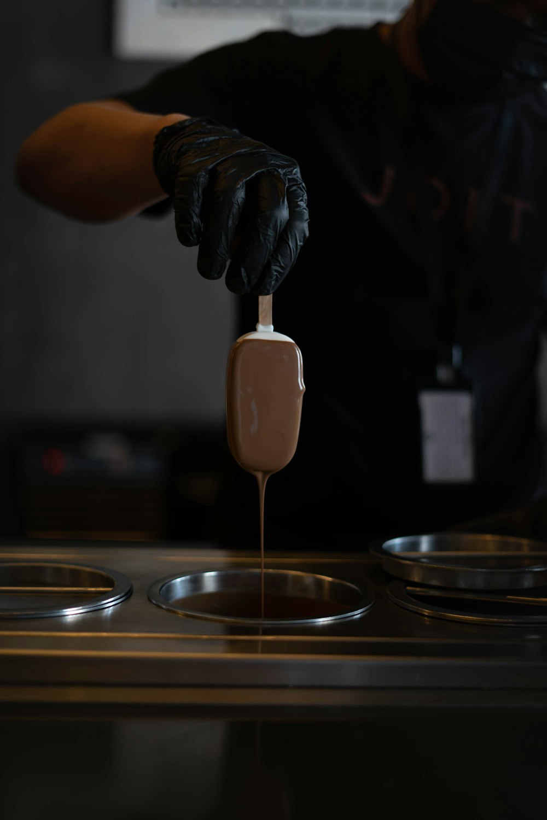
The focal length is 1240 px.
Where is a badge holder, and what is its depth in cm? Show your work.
Location: (448, 425)
Opposite edges: (448, 484), (455, 344)
Size in the image = √((455 - 448)² + (484 - 344)²) = 140 px
Physical size ≈ 16.9 cm
Depth = focal length × physical size / size in the image = 1240 × 16.9 / 140 = 149.7 cm
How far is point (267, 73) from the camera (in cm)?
153.3
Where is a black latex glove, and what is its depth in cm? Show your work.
Location: (233, 203)
Opposite edges: (177, 122), (284, 276)
Size in the image = √((284 - 177)² + (276 - 122)²) = 188 px
Physical size ≈ 16.0 cm
Depth = focal length × physical size / size in the image = 1240 × 16.0 / 188 = 105.5 cm
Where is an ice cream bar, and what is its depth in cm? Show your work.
Location: (264, 397)
Opposite edges: (262, 475), (266, 297)
Size in the image = √((266 - 262)² + (475 - 297)²) = 178 px
Physical size ≈ 16.0 cm
Depth = focal length × physical size / size in the image = 1240 × 16.0 / 178 = 111.5 cm
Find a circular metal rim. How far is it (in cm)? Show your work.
Location: (257, 621)
Opposite edges: (147, 593), (372, 603)
Size in the image = √((372 - 147)² + (603 - 593)²) = 225 px
Physical size ≈ 18.4 cm
Depth = focal length × physical size / size in the image = 1240 × 18.4 / 225 = 101.4 cm
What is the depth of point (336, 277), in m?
1.53
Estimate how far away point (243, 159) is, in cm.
105.9
